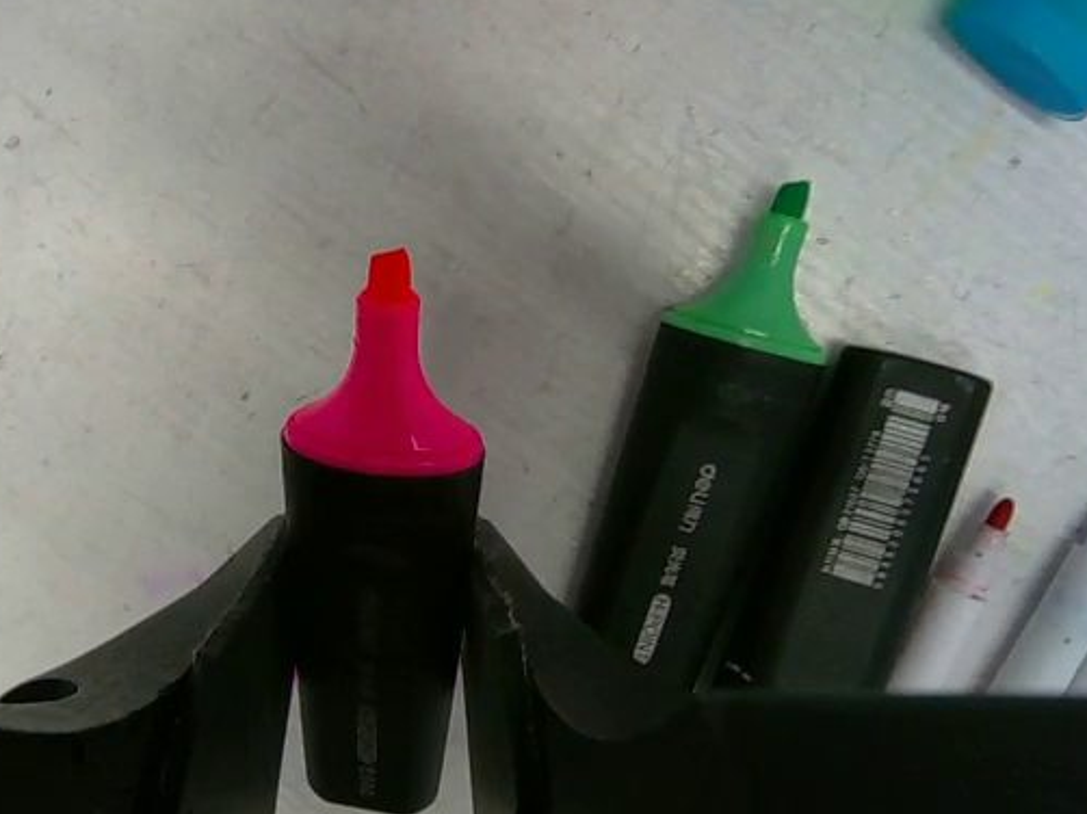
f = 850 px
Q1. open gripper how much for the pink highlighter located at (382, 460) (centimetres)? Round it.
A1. Around 3 cm, I'd say.

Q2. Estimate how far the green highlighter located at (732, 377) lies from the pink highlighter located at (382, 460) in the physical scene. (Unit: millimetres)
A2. Around 60 mm.

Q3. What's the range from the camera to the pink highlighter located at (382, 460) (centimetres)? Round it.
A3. 12 cm or so.

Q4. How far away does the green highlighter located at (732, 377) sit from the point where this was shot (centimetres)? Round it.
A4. Around 14 cm.

